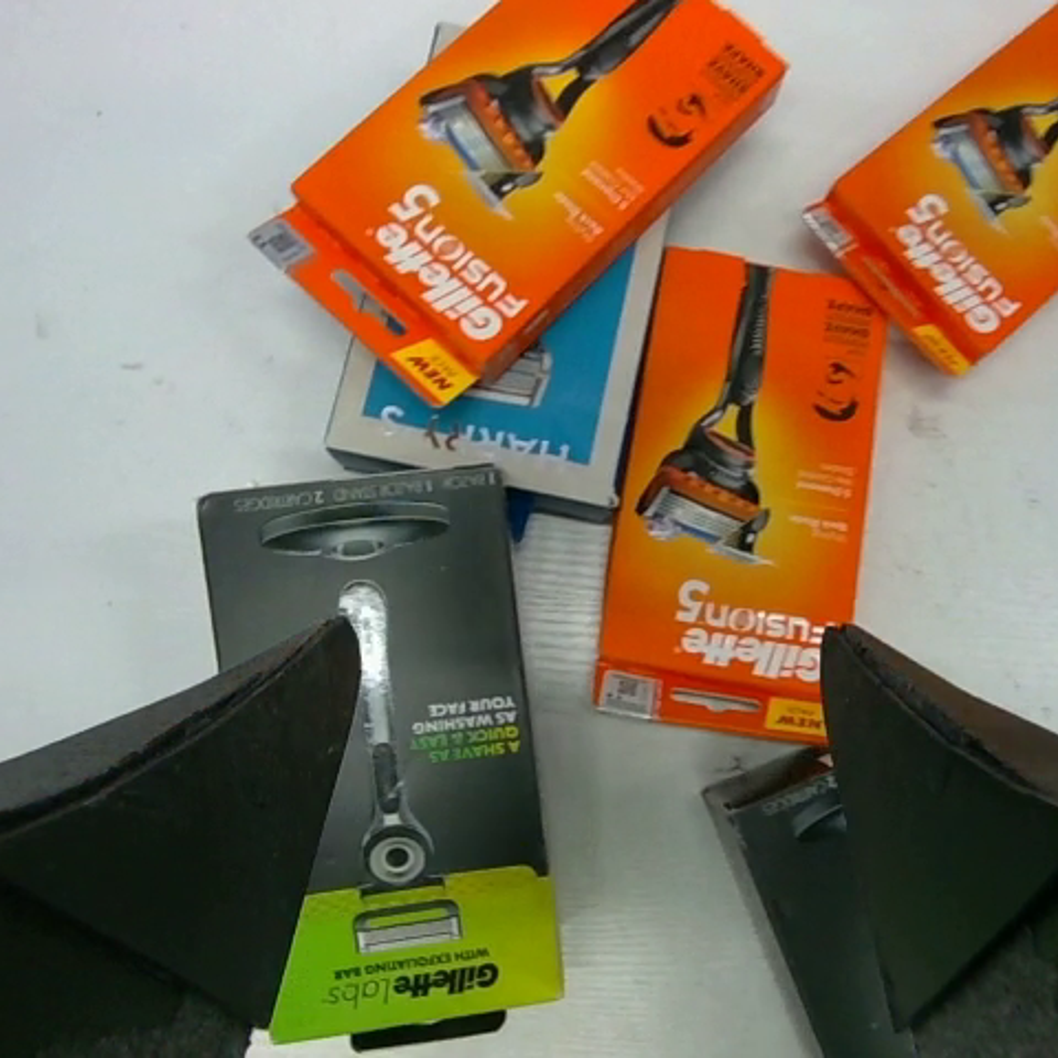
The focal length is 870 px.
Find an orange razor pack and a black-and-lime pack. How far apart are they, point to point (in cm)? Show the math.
Orange razor pack: at (472, 208), depth ≈ 32.2 cm
Black-and-lime pack: at (428, 924), depth ≈ 28.3 cm
Gap in the image plane ≈ 25.0 cm
Depth gap = 32.2 - 28.3 = 3.9 cm
Total distance = √(gap in the image plane² + depth gap²) = √(25.0² + 3.9²) = 25.3 cm
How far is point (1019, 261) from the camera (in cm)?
37.2
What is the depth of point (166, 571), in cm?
34.8
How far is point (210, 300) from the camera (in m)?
0.366
